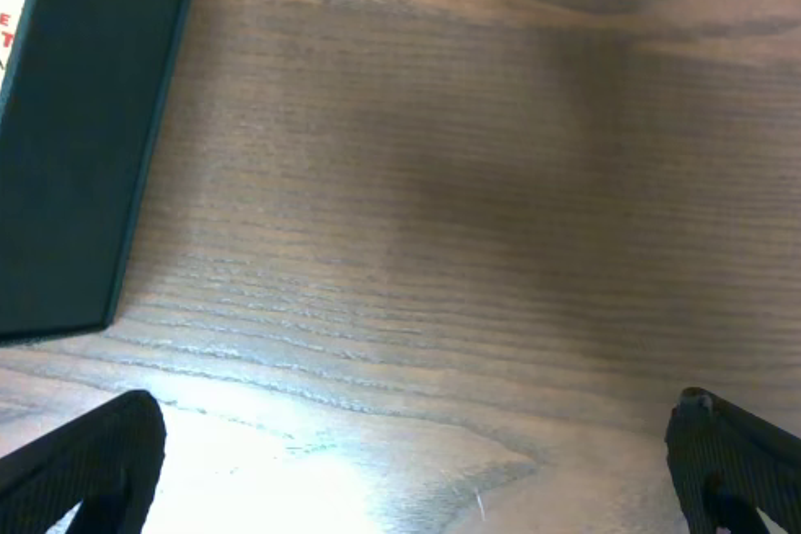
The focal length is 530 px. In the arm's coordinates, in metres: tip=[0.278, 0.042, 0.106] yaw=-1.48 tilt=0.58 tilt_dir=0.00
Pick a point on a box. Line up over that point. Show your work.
Box: at (74, 126)
Spot straight below the gripper: (390, 368)
Gap right in the picture ≈ -0.104 m
Gap up in the picture ≈ 0.081 m
Picture right, in the arm's axes = (cos(yaw), sin(yaw)) = (cos(-1.48), sin(-1.48)) = (0.091, -0.996)
Picture up, in the arm's axes = (-sin(yaw), cos(yaw)) = (0.996, 0.091)
Move = gap right × picture right + gap up × picture up = -0.104 × (0.091, -0.996) + 0.081 × (0.996, 0.091) = (0.071, 0.111) m
Goal = tip + move = (0.278, 0.042) + (0.071, 0.111) = (0.349, 0.153) m
Length of the move = √(0.071² + 0.111²) = 0.132 m
Lined up to begin with (within 0.02 m)? 0.132 ≥ 0.02, so no
